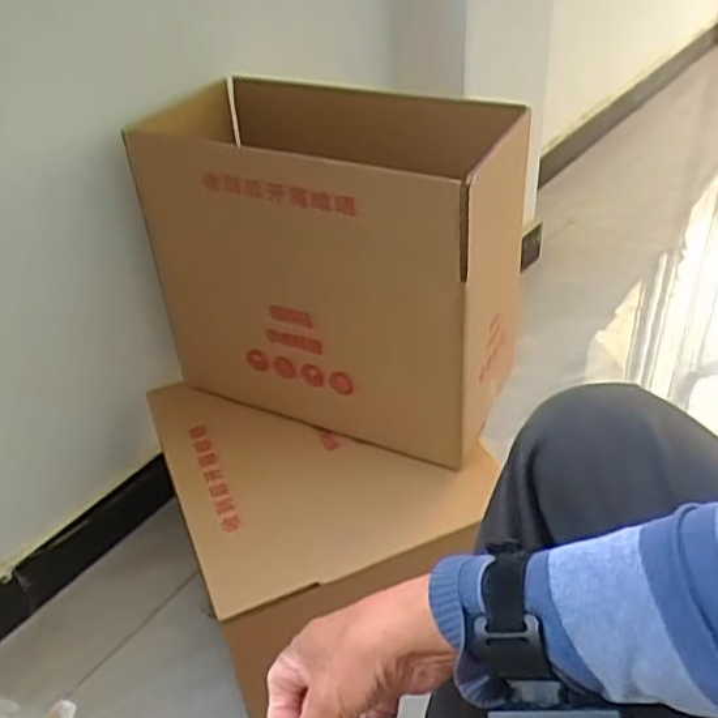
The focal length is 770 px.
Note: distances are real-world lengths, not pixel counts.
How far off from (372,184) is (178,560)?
57.7cm

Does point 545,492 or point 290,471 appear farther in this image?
point 290,471

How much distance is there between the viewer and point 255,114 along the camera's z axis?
2.989ft

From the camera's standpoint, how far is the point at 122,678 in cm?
87.6

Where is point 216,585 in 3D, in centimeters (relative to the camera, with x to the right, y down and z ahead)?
(-13.8, 21.8, 73.7)

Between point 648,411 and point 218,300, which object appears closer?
point 648,411

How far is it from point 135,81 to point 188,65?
166 mm

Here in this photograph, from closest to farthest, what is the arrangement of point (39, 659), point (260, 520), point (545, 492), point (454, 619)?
point (454, 619), point (545, 492), point (260, 520), point (39, 659)

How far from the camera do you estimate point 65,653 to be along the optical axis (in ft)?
2.890

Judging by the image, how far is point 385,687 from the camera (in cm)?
41.8

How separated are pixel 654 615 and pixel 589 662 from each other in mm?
43

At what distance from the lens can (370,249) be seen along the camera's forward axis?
689 mm

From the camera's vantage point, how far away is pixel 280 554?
0.771 metres

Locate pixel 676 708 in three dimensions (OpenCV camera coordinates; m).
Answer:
(0.148, 0.163, 0.357)

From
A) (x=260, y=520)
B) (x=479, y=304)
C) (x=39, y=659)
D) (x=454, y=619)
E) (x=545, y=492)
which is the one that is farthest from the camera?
(x=479, y=304)

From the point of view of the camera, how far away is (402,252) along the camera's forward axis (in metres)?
0.674

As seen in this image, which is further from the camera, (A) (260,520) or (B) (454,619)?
(A) (260,520)

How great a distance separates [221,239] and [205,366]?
185 mm

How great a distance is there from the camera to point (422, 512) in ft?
2.656

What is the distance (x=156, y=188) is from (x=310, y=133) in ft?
0.736

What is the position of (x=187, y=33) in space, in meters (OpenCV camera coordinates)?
(-0.289, -0.549, 1.289)

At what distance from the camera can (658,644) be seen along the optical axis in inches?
13.49

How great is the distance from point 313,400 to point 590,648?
522 millimetres
